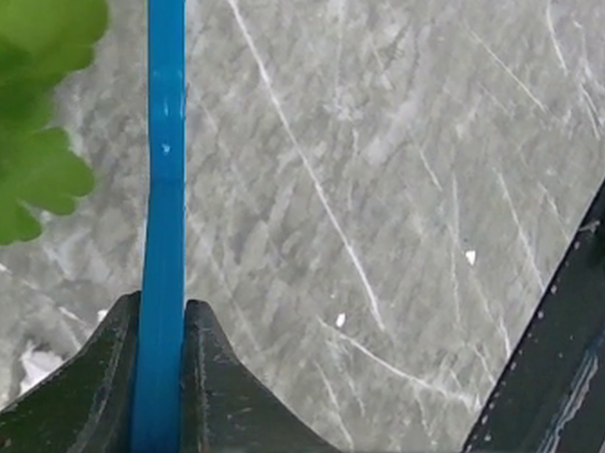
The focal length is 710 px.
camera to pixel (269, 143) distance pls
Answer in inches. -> 15.0in.
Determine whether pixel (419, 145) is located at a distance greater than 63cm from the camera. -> No.
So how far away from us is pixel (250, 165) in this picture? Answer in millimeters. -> 375mm.
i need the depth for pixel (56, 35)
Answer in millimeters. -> 225mm.
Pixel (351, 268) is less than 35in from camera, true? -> Yes.
